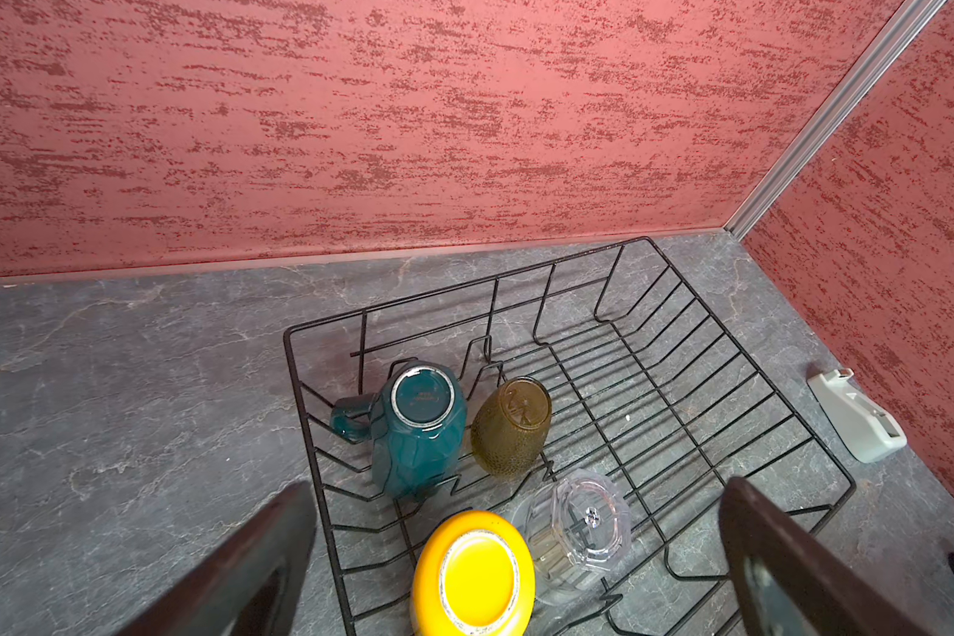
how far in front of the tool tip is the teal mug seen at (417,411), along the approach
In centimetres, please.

16.3 cm

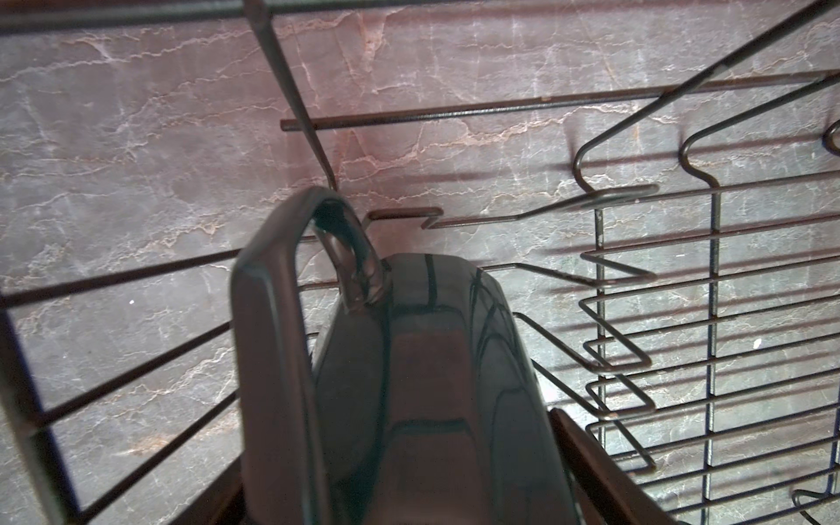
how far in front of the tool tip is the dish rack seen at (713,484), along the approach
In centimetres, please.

7.2 cm

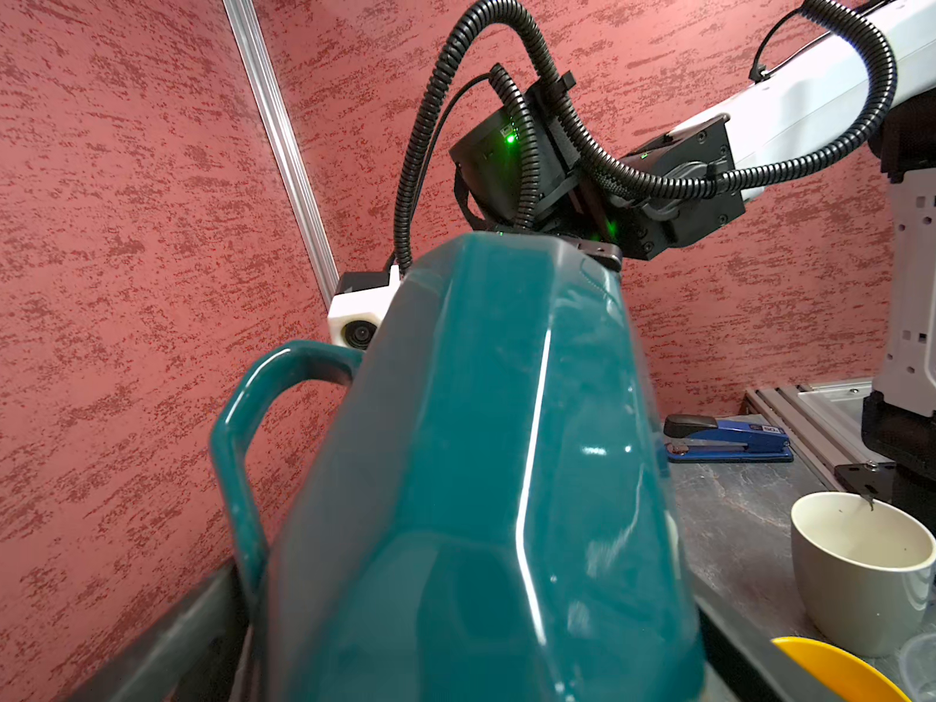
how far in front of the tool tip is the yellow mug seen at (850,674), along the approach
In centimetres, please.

7.2 cm

